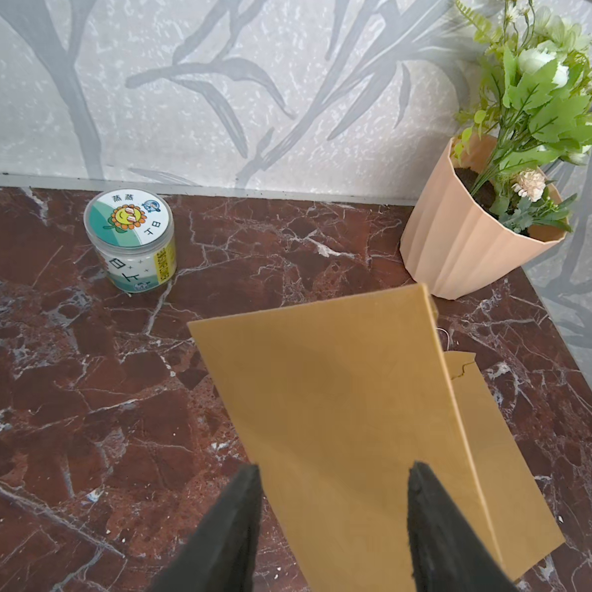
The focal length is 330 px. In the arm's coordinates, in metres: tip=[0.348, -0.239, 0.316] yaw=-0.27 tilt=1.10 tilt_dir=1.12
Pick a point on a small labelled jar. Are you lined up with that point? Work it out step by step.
Small labelled jar: pixel (130, 238)
Where the gripper would land if it went straight down: (229, 520)
Error right in the picture ≈ -0.148 m
Error up in the picture ≈ 0.230 m
Picture right, in the arm's axes = (cos(yaw), sin(yaw)) = (cos(-0.27), sin(-0.27)) = (0.964, -0.267)
Picture up, in the arm's axes = (-sin(yaw), cos(yaw)) = (0.267, 0.964)
Move = error right · picture right + error up · picture up = -0.148 · (0.964, -0.267) + 0.230 · (0.267, 0.964) = (-0.081, 0.261) m
New position = tip + move = (0.348, -0.239) + (-0.081, 0.261) = (0.267, 0.022) m
Distance to move = √((-0.081)² + 0.261²) = 0.273 m
Lined up (within 0.02 m)? 0.273 ≥ 0.02, so no
